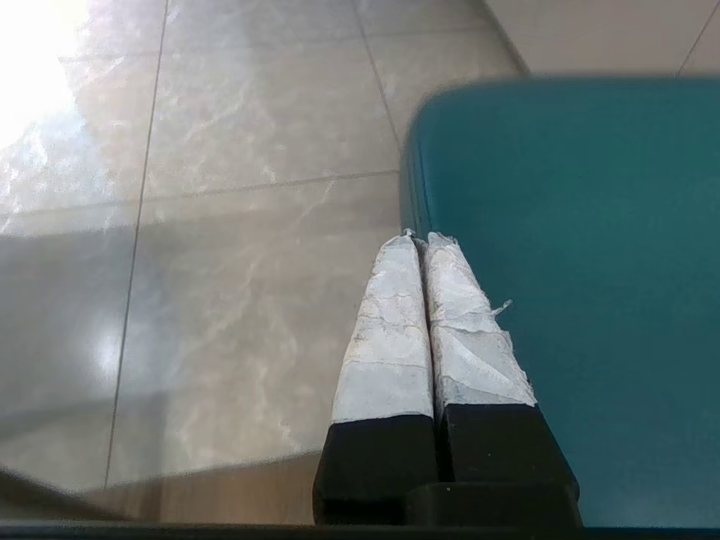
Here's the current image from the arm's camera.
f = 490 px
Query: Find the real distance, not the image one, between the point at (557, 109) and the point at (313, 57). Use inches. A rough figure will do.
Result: Around 53 in
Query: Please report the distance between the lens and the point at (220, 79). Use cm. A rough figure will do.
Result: Around 140 cm
